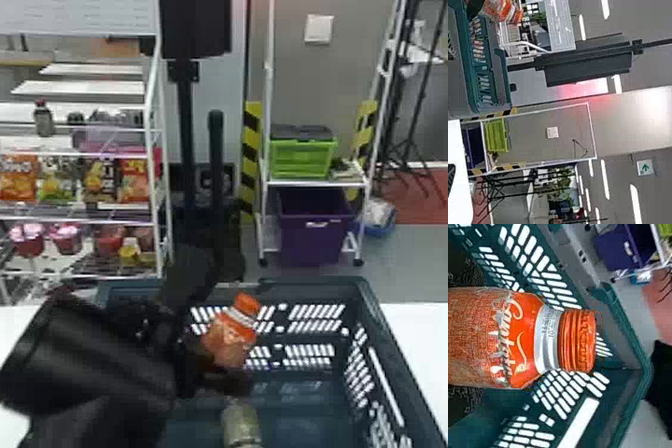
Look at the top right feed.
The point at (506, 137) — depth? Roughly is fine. The range from the camera to the point at (506, 137) is 204 cm.
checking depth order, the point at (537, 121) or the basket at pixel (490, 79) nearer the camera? Comparing the point at (537, 121) and the basket at pixel (490, 79), the smaller distance from the camera belongs to the basket at pixel (490, 79).
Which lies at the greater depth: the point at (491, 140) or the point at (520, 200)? Depth comparison of the point at (491, 140) and the point at (520, 200): the farther is the point at (520, 200).
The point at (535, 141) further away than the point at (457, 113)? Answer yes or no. Yes.
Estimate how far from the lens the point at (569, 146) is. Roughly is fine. The estimated depth of the point at (569, 146) from the camera is 235 cm.
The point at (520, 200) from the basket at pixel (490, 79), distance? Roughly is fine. A straight line from the point at (520, 200) to the basket at pixel (490, 79) would be 440 cm long.
